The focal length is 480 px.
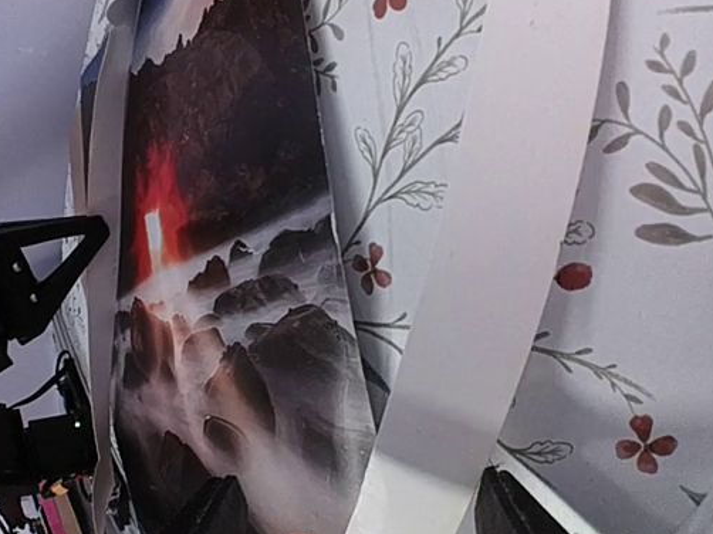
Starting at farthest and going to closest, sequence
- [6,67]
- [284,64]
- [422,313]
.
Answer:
[6,67] > [284,64] > [422,313]

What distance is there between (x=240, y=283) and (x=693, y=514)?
0.160m

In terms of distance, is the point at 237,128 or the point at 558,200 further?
the point at 237,128

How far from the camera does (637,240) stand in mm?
82

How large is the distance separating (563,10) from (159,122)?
209 mm

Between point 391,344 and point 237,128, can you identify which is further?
point 237,128

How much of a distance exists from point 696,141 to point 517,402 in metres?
0.067

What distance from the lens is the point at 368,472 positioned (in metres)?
0.133

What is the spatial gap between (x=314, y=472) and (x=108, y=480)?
34.5 cm

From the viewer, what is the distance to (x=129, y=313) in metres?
0.285

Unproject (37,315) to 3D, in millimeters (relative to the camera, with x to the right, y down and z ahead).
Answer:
(-183, 29, 237)

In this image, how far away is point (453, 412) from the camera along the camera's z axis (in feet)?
0.371

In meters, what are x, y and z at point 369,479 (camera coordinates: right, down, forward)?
(0.004, 0.062, 0.132)

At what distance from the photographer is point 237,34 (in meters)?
0.170

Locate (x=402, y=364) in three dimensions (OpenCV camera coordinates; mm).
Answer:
(12, 25, 123)

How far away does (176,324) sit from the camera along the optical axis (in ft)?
0.745

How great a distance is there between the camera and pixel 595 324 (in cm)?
8.9

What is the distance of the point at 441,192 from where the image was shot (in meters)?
0.115

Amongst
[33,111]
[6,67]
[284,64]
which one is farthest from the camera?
[33,111]

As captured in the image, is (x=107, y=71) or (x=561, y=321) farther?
(x=107, y=71)

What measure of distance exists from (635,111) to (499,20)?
0.038m

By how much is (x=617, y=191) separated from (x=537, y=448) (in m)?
0.059

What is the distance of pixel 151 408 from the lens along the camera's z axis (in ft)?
0.894
